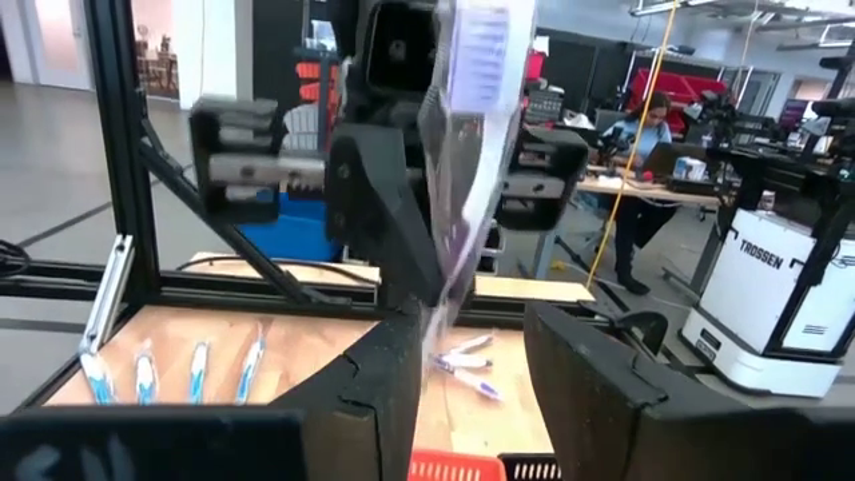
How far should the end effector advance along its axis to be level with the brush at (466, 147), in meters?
~0.024 meters
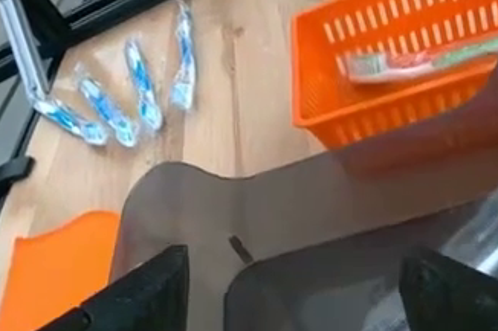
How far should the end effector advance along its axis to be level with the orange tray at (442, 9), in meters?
~0.222 meters
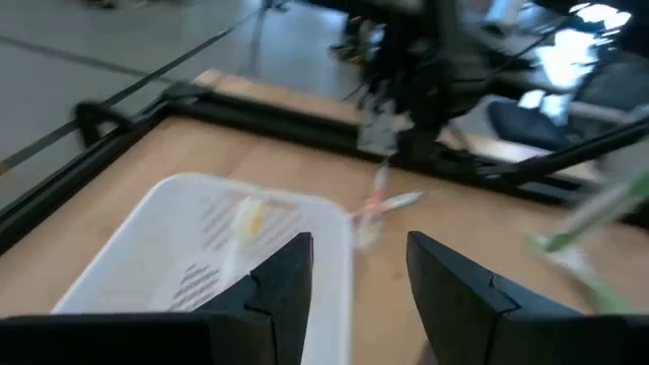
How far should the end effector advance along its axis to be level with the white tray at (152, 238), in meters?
~0.116 meters
